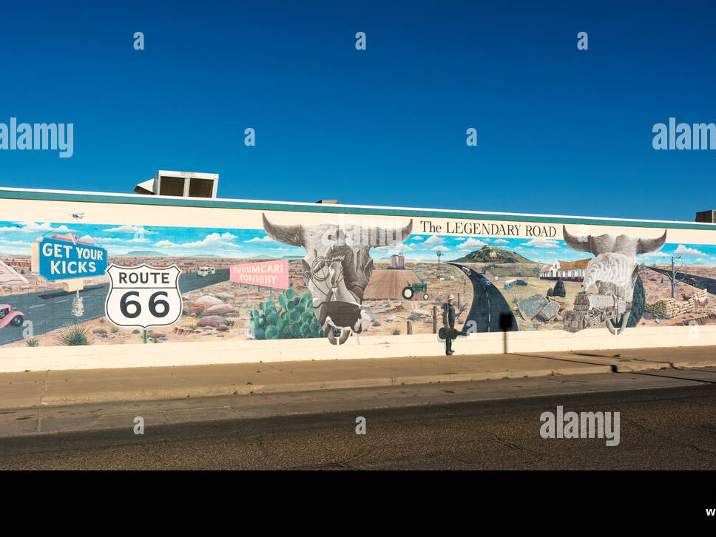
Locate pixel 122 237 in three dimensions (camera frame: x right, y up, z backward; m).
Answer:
(-5.65, 0.74, -15.80)

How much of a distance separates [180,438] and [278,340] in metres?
8.62

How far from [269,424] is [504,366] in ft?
27.0

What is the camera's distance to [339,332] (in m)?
17.7

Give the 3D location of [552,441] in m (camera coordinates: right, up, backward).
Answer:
(2.40, -2.13, -8.08)

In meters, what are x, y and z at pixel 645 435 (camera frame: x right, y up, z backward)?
(3.67, -2.13, -8.39)

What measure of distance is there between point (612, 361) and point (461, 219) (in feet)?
18.6

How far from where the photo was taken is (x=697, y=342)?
73.7 ft

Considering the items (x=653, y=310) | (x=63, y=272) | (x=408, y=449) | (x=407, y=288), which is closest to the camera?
(x=408, y=449)

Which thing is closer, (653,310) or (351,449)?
(351,449)

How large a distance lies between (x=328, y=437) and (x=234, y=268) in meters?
9.06

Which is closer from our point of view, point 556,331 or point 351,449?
point 351,449

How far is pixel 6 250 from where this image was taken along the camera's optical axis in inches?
587

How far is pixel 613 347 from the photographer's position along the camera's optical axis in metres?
21.1

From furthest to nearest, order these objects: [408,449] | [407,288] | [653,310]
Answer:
[653,310], [407,288], [408,449]

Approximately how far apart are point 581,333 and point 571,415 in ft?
37.5

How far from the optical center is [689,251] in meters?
22.5

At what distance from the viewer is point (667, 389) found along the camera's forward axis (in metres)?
12.9

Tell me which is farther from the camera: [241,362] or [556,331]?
[556,331]

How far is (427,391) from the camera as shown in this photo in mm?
12938

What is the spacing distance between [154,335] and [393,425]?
8707 mm
